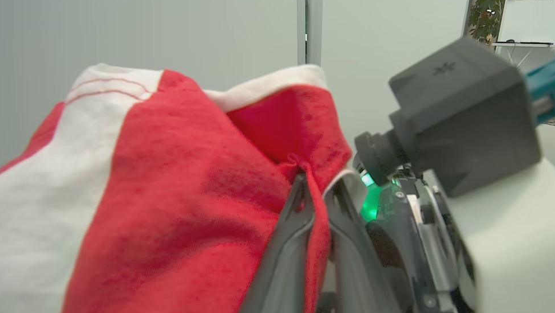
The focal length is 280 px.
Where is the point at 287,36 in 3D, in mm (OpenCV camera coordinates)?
(25, -286, 671)

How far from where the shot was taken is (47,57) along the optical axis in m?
0.435

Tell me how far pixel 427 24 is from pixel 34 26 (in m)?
1.095

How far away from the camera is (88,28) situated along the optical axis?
0.449 meters

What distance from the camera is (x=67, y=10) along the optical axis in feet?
1.402

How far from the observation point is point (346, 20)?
2.491 feet

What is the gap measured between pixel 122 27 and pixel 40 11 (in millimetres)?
104

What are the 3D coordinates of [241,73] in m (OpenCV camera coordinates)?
(-0.078, -0.184, 0.630)

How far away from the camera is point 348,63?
2.714 ft

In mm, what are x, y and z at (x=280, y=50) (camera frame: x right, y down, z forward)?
(9, -254, 675)

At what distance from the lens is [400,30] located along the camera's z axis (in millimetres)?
913

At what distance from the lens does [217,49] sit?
58.0cm

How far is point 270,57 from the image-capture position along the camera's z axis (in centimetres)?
66.4

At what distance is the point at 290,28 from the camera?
0.668m

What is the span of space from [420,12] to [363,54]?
1.039 feet

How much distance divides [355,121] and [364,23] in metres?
0.305
